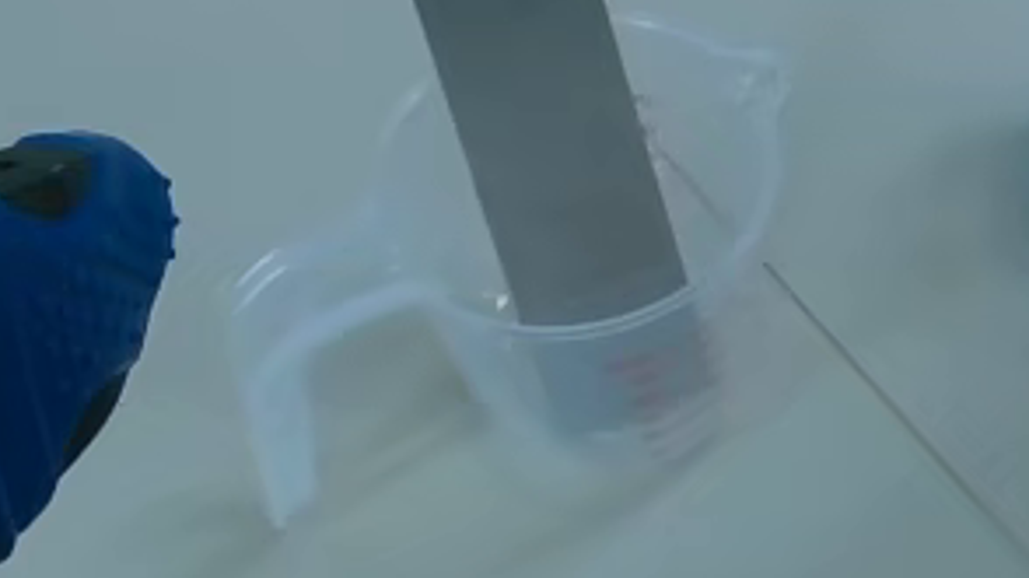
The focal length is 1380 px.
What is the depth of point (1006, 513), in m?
0.339
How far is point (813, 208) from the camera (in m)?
0.405
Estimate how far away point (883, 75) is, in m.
0.435
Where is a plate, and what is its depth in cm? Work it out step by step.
Location: (530, 85)
Edge pixels: (448, 109), (621, 53)
Apparent size = sqrt((621 - 448)**2 + (109 - 53)**2) = 182 px
Physical size ~ 4.4 cm
Distance = focal length * physical size / apparent size = 1380 * 4.4 / 182 = 33.4 cm
